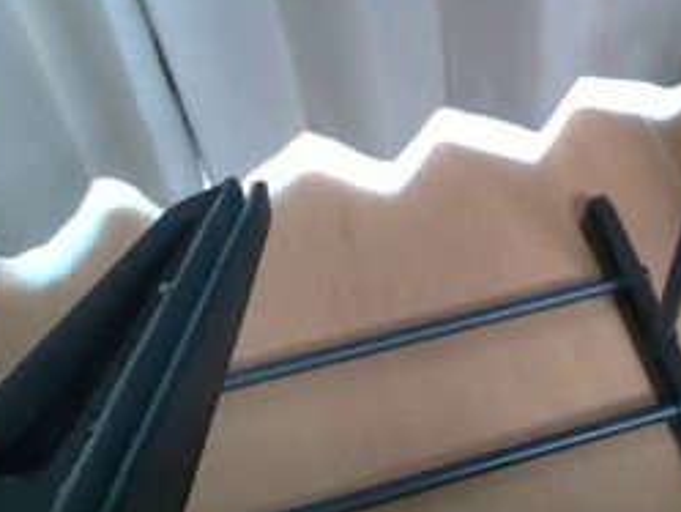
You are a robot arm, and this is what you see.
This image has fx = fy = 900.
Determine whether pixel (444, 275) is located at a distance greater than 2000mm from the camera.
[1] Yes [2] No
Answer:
2
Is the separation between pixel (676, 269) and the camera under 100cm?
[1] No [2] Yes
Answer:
2
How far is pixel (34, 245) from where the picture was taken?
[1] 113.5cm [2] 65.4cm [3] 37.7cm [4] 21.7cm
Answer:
1
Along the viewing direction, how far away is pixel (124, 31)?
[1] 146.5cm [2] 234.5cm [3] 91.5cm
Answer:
3
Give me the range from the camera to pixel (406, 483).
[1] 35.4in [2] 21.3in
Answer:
1
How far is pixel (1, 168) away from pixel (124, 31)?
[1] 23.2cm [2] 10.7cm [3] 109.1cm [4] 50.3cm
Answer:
1
